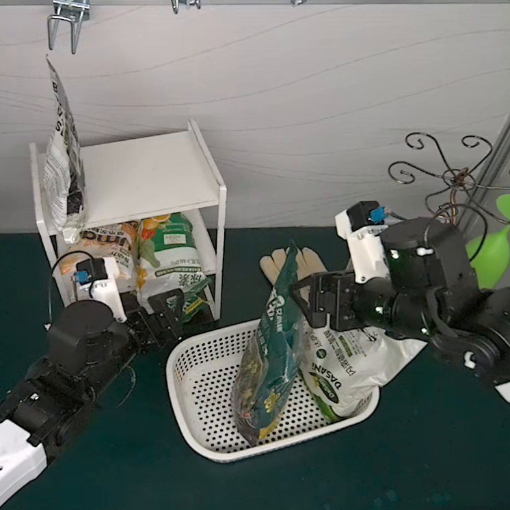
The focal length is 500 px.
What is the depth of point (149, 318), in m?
0.650
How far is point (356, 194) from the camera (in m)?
1.202
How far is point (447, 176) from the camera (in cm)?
88.4
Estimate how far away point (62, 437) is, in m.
0.534
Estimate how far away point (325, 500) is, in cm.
83.9
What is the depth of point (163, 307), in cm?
66.1
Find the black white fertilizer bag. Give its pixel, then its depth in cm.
(65, 195), 69.0 cm
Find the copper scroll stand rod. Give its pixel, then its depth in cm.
(427, 163), 90.5 cm
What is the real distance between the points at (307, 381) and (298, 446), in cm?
11.8
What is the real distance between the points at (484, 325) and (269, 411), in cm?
43.1
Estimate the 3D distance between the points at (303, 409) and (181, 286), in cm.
32.5
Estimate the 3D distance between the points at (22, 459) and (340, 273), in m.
0.393
